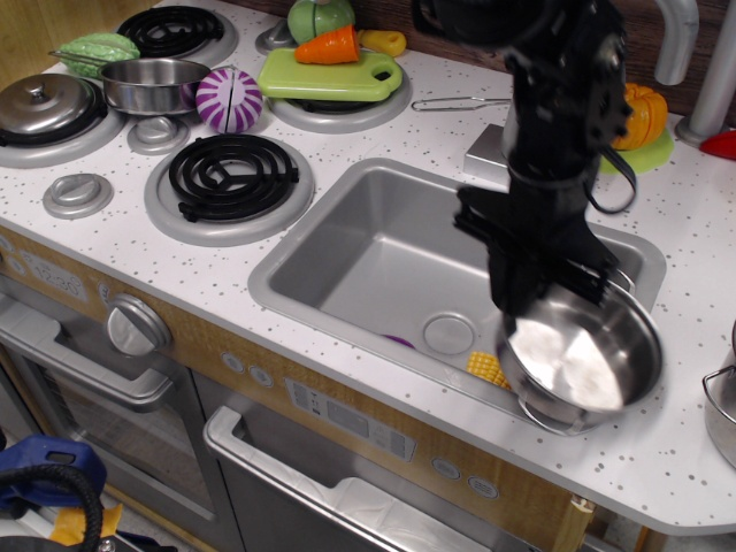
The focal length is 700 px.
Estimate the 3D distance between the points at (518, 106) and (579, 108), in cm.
3.2
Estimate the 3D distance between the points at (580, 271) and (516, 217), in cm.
4.8
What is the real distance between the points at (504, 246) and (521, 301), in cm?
3.7
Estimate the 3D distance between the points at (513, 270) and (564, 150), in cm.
10.4
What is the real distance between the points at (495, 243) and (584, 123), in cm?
10.0
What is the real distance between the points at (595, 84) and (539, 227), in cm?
9.1
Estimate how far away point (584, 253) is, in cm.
37.3
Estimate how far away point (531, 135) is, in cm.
34.4
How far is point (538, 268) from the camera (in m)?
0.388
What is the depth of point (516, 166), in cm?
35.4
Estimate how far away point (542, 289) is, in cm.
39.7
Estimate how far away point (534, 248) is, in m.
0.402
